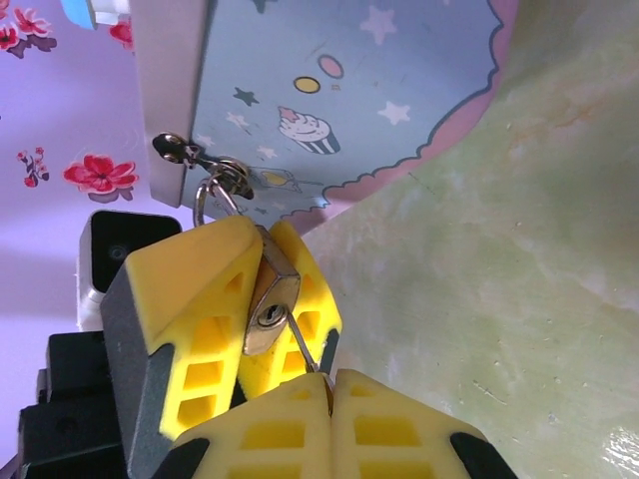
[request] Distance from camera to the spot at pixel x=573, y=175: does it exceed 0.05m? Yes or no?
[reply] yes
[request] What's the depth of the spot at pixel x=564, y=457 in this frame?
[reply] 0.12m
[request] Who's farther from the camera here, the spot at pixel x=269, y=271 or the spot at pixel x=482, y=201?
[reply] the spot at pixel x=482, y=201
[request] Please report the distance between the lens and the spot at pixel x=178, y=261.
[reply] 0.10m
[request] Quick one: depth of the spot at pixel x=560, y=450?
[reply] 0.12m
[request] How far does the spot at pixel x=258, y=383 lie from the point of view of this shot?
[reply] 0.12m
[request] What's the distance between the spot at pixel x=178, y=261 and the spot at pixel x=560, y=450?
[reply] 0.13m
